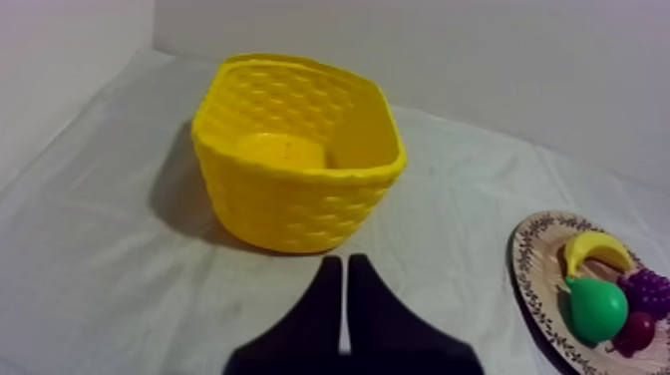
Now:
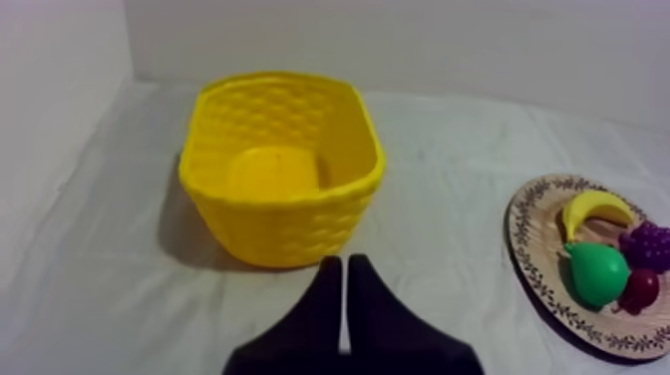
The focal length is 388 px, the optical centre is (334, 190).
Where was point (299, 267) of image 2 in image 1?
[297, 254]
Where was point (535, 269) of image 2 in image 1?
[535, 297]
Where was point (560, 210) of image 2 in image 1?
[562, 246]
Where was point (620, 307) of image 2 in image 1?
[614, 347]
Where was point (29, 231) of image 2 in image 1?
[15, 169]
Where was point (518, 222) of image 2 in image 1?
[522, 249]
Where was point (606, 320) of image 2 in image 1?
[600, 358]
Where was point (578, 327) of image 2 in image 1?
[574, 360]
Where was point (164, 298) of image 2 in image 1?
[145, 261]
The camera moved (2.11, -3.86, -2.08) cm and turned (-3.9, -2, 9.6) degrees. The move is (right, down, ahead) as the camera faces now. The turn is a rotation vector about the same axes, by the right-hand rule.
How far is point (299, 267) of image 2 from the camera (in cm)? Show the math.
Same point in image 1: (297, 254)
Lens distortion: small
With the camera's turn undone = (297, 254) rotated by (3.9, 2, -9.6) degrees = (320, 231)
Shift in y = 231 - 267 = -36 px
Pixels from centre = 231 - 190 = 41 px
Depth = (focal length × move down - pixels from centre × move ahead) / shift = (388 × (-3.86) - 41 × (-2.08)) / (-36) = (-1497.68 - (-85.28)) / (-36) = -1412.4 / (-36) = 39.2 cm
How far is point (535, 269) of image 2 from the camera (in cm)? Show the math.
Same point in image 1: (535, 297)
Lens distortion: too large to triangulate
Estimated depth ≈ 40.2 cm
